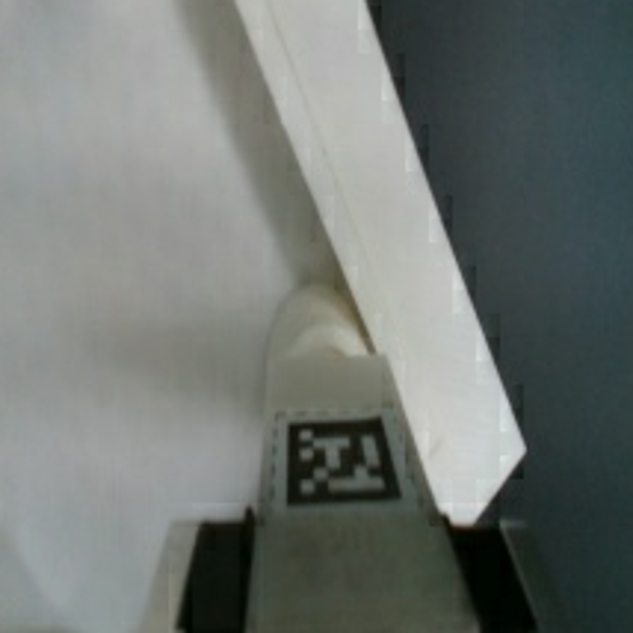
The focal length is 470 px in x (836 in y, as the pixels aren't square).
Q: Please identify which of pixel (125, 45) and pixel (572, 267) is nearest the camera.
A: Closer: pixel (125, 45)
Q: Camera-to-leg at (403, 252) range, in mm?
A: About 134 millimetres.
Q: i need the depth for pixel (167, 193)
Give it in mm.
A: About 149 millimetres.
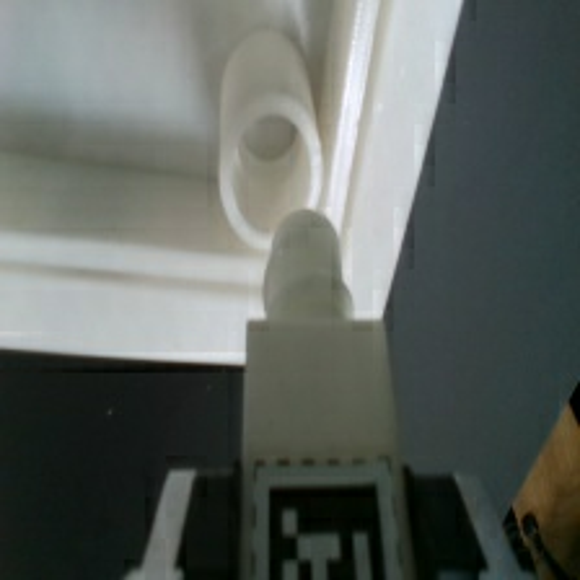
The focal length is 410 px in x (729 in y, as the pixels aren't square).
Q: Please identify which of pixel (115, 423) and the round socket at (260, 143) is nearest the camera.
A: Closer: the round socket at (260, 143)
Q: Camera-to-pixel (14, 503) range, in mm?
A: About 219 millimetres.
Q: i need the depth for pixel (498, 464)
Give it in mm.
A: About 257 millimetres.
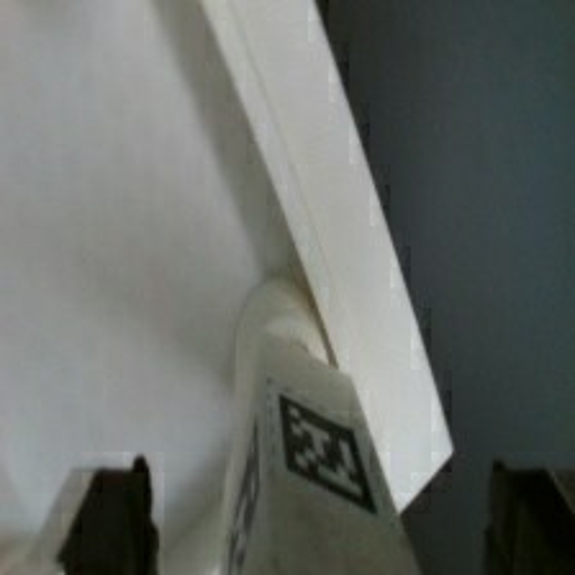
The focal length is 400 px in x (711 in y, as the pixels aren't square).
Q: Please identify which of pixel (160, 278) and the leg at (309, 437) is nearest the camera.
A: Closer: the leg at (309, 437)
Q: Camera-to-pixel (124, 129) range, in mm?
A: About 144 millimetres.
Q: i need the depth for pixel (204, 306)
Give it in mm.
A: About 158 millimetres.
